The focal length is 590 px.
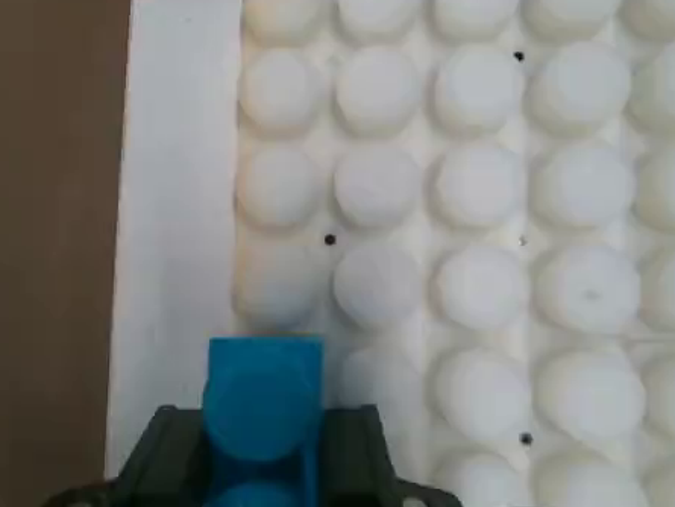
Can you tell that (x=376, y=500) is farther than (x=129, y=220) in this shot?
No

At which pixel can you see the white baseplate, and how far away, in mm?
(498, 184), 181 mm

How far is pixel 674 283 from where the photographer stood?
17.4 cm

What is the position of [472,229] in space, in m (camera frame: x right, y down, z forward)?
(0.041, -0.007, 0.184)

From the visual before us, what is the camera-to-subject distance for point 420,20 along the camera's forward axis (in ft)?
0.630

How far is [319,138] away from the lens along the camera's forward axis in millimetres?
190

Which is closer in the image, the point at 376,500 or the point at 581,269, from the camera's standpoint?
the point at 376,500

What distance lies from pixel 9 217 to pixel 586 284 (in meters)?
0.202

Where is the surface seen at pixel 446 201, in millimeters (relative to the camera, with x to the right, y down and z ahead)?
(33, -16, 181)

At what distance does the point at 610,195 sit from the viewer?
179 mm

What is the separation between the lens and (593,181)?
179 mm

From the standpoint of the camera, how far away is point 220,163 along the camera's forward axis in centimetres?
20.7

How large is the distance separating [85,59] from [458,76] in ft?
0.464

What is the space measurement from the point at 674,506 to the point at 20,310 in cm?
22.2

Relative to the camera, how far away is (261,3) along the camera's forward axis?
188mm

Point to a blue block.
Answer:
(261, 466)

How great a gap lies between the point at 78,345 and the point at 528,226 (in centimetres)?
16.1

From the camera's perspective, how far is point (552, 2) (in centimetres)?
18.6

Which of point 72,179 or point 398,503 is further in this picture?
point 72,179
